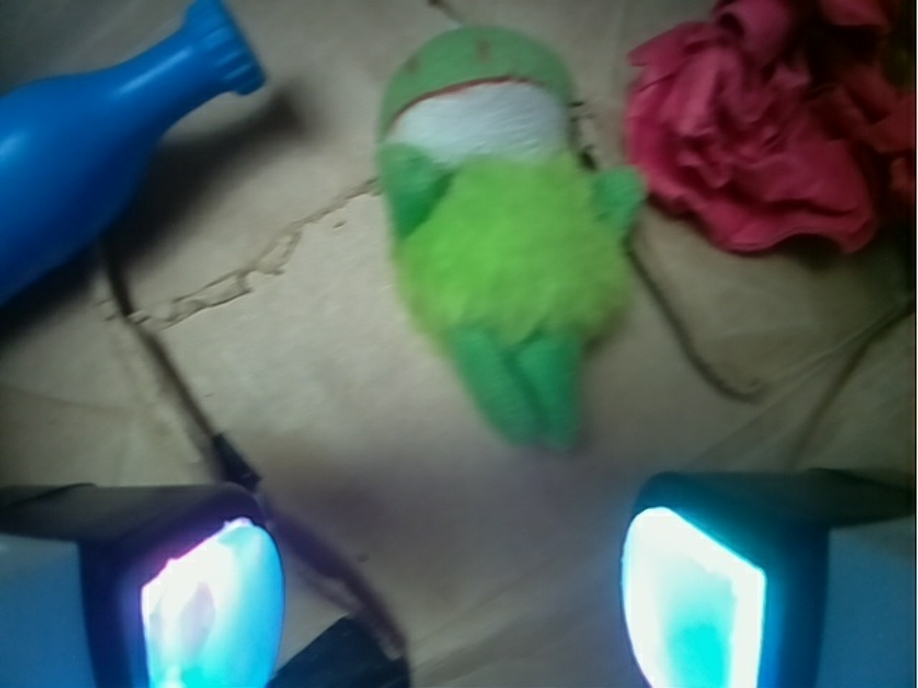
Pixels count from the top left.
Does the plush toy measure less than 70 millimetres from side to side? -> Yes
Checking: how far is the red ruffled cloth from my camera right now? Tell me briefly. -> About 76 millimetres.
